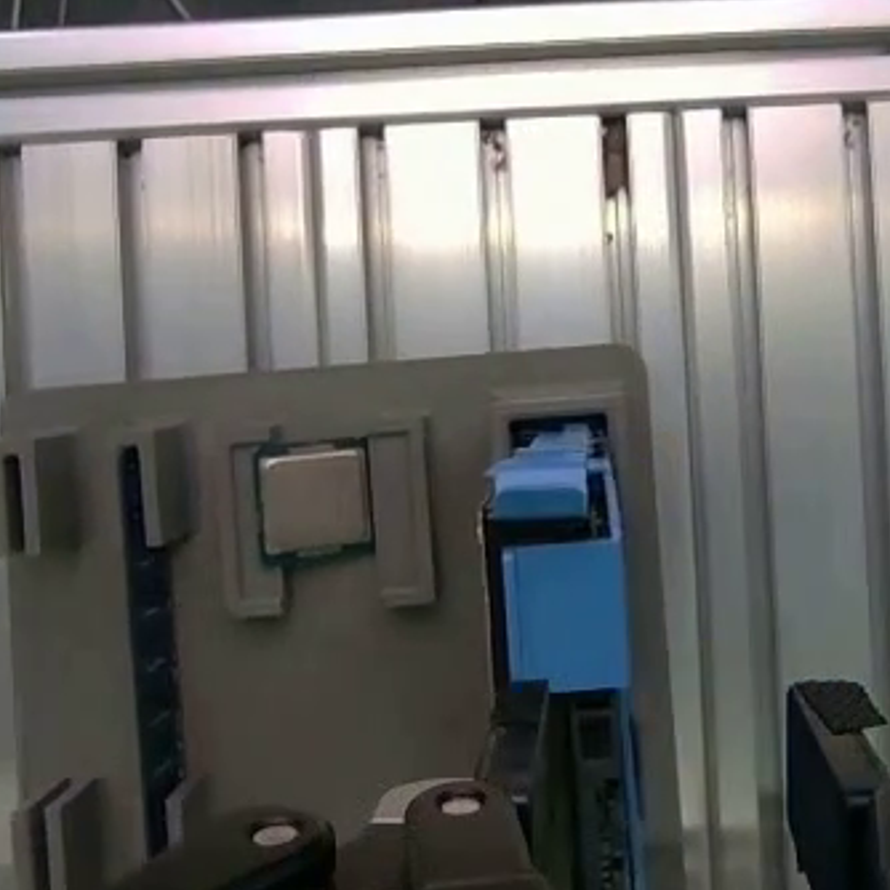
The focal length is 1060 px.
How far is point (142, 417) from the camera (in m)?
0.334
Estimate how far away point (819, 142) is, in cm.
35.1
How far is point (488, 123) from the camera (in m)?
0.352
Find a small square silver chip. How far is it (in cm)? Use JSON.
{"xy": [310, 504], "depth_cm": 32.6}
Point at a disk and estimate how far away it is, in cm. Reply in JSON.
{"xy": [560, 590], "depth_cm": 18.7}
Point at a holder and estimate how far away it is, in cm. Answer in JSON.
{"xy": [337, 736], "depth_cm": 33.4}
